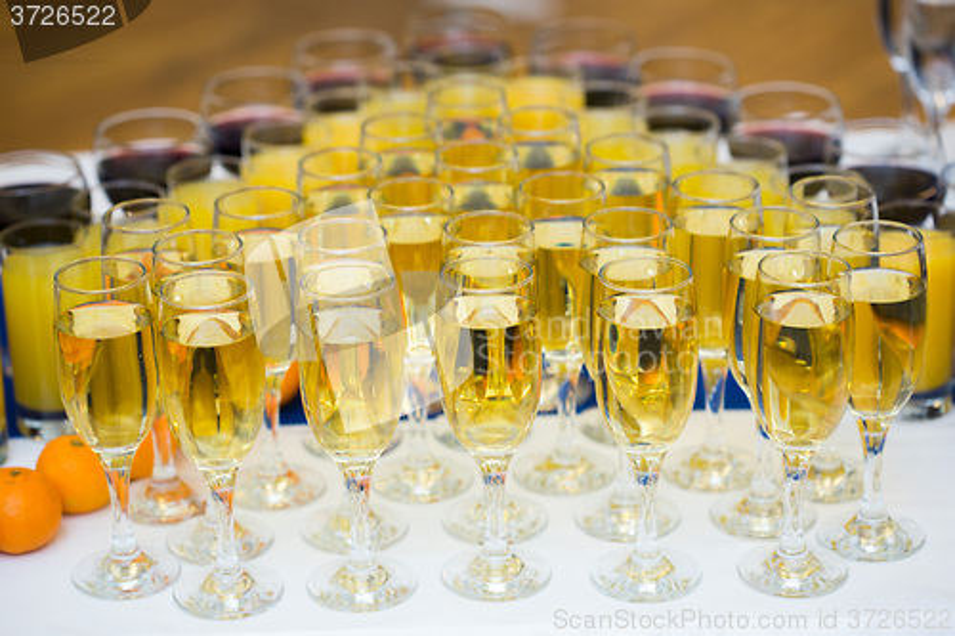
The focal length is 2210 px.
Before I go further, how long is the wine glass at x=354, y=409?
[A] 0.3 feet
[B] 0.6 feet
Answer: B
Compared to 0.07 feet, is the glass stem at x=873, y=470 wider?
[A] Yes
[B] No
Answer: B
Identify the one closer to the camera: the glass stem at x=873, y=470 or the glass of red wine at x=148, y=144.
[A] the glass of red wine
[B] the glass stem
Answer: B
